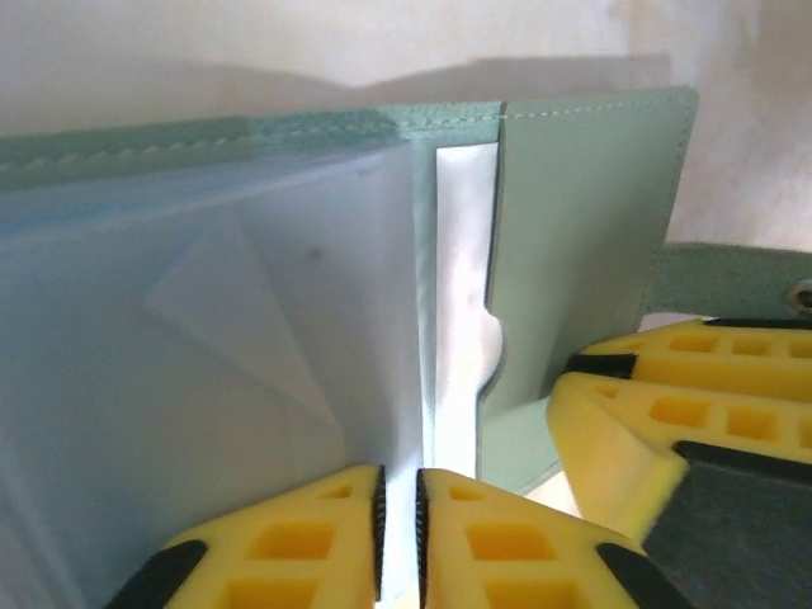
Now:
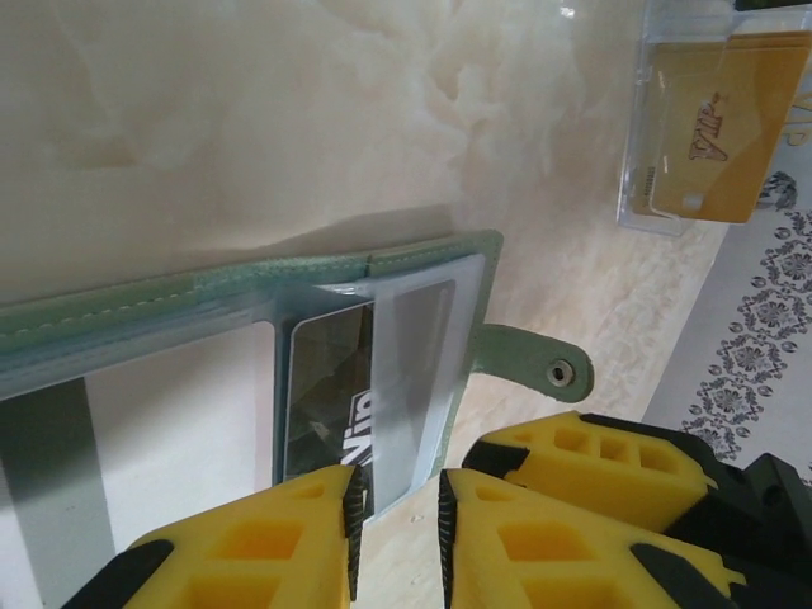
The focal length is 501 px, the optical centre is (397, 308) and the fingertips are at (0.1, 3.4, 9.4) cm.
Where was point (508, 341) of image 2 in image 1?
[712, 263]
